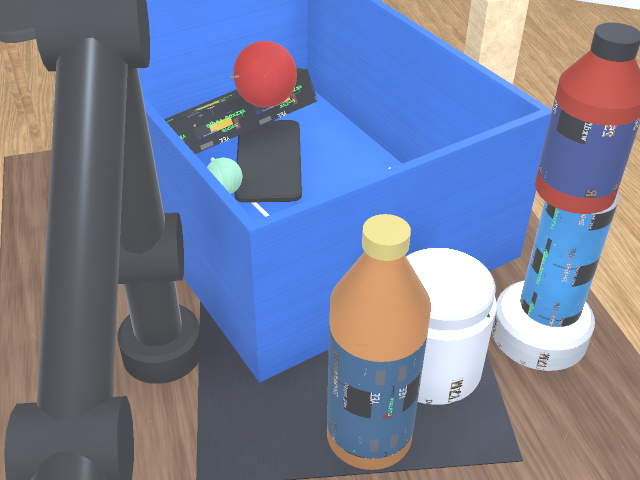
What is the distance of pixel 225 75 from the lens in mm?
960

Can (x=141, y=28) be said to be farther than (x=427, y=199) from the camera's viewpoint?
No

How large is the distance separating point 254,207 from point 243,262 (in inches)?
10.01

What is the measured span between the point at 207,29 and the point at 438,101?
286 mm

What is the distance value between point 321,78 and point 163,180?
0.358 m

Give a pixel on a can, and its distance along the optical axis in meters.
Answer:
(564, 264), 0.630 meters

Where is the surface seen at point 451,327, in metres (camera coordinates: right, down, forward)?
(0.099, 0.066, 0.597)

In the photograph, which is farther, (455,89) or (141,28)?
(455,89)

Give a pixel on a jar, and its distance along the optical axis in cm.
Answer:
(454,322), 59.4 cm

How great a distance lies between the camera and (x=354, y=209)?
2.015 ft

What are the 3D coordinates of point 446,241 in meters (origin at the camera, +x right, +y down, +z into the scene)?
(0.113, 0.001, 0.710)

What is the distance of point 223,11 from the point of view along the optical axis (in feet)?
2.979

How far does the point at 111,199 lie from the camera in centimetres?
44.4

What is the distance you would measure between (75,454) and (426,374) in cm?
30.6

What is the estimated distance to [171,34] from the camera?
0.888 metres

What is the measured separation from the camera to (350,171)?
2.950ft

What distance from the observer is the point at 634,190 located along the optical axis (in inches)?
87.45

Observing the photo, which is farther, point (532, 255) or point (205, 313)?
point (205, 313)

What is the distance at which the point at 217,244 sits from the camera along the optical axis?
0.640 m
